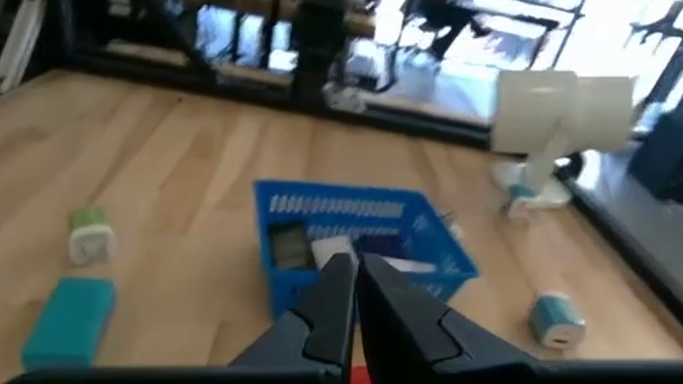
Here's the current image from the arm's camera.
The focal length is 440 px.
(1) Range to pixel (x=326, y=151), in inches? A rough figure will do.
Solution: Roughly 22 in from the viewpoint.
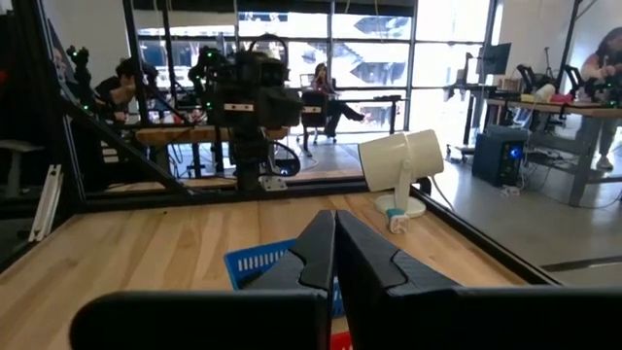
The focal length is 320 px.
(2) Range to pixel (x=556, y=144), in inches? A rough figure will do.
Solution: Roughly 119 in from the viewpoint.
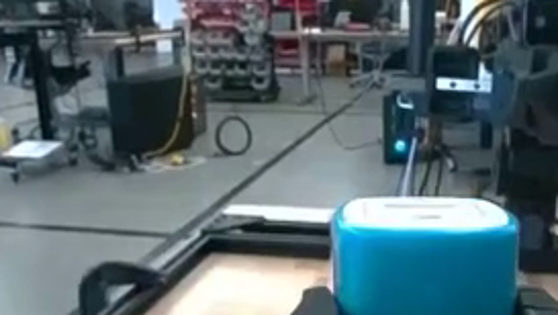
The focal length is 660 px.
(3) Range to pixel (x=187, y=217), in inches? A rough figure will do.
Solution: Roughly 134 in from the viewpoint.
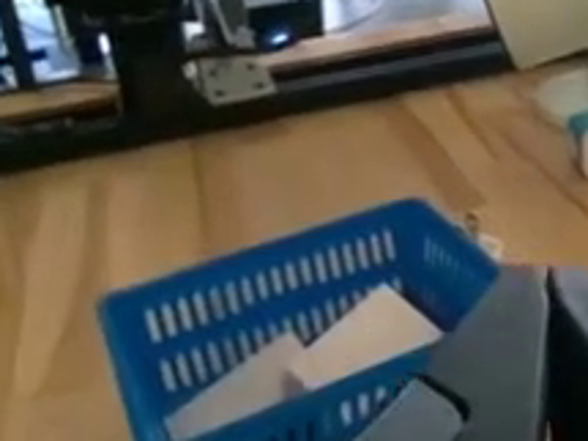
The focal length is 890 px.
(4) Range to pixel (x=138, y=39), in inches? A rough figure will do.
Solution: Roughly 26 in from the viewpoint.
